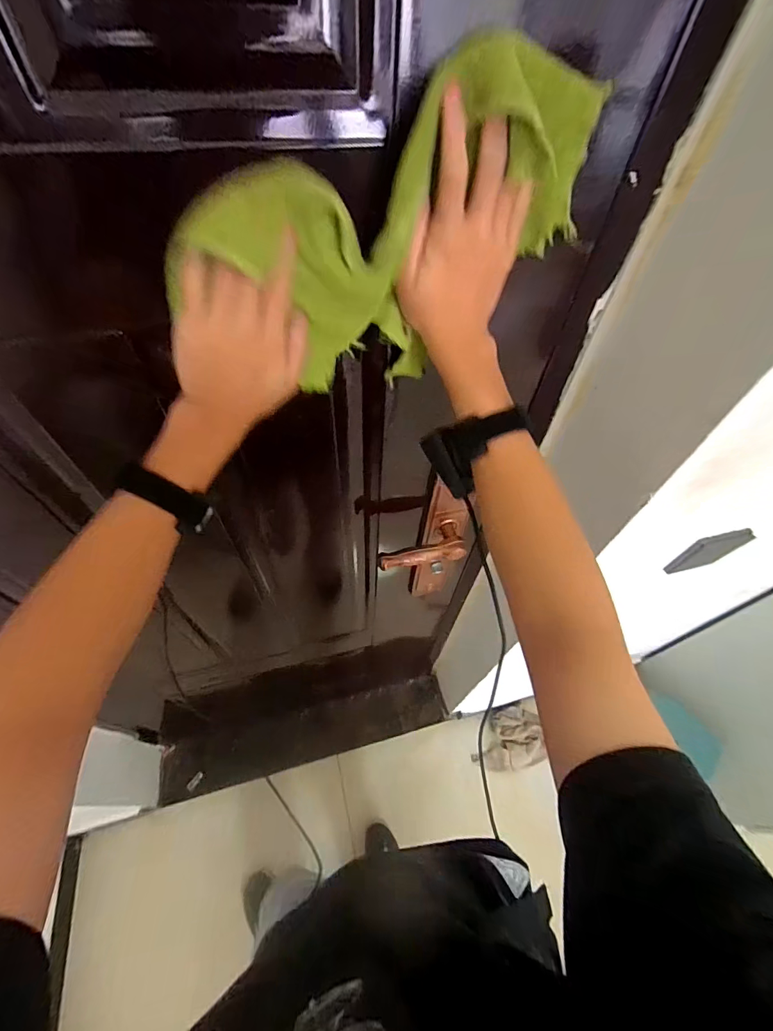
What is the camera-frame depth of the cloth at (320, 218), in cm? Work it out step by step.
Opposite edges: (173, 316), (587, 76)
Physical size across the view ≈ 35.0 cm
Apparent size = √((587 − 173)² + (316 − 76)²) = 479 px
Focal length ≈ 400 px
Depth = focal length × physical size / apparent size = 400 × 35.0 / 479 = 29.2 cm
